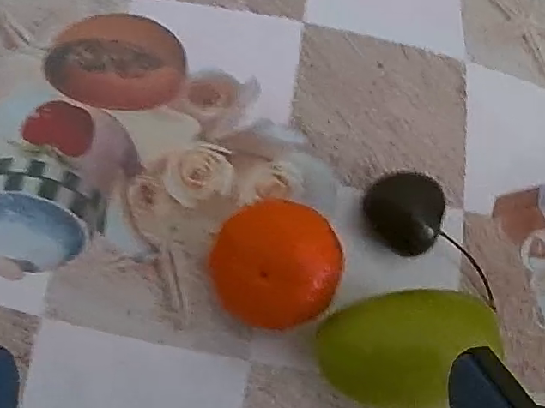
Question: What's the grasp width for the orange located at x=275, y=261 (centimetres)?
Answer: Probably around 4 cm.

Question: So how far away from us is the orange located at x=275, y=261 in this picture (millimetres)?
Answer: Roughly 136 mm.

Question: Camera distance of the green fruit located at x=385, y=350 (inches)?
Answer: Looks like 5 in.

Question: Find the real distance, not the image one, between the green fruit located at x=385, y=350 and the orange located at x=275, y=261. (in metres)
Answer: ~0.04 m

